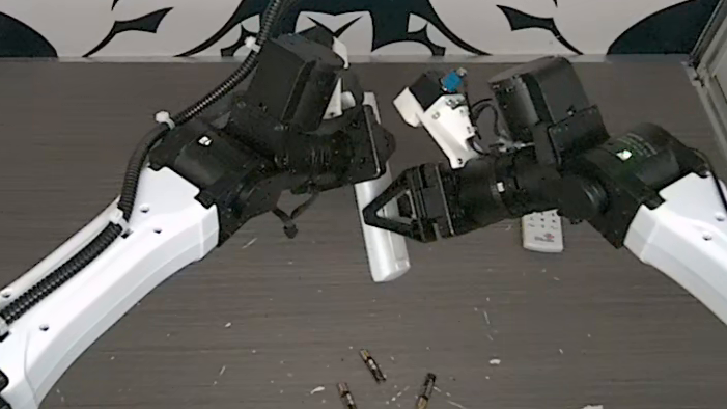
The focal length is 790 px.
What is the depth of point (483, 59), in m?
1.270
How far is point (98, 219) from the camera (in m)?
0.518
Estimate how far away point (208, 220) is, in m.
0.532
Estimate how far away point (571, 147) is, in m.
0.601
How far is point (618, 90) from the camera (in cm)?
125.2
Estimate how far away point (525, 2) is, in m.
1.205
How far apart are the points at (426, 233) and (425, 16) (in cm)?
62.7
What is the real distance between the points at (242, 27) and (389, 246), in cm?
59.6
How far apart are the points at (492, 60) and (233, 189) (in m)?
0.820
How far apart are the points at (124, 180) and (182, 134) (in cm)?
6.0
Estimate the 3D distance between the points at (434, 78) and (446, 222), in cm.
13.2
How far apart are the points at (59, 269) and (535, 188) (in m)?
0.371
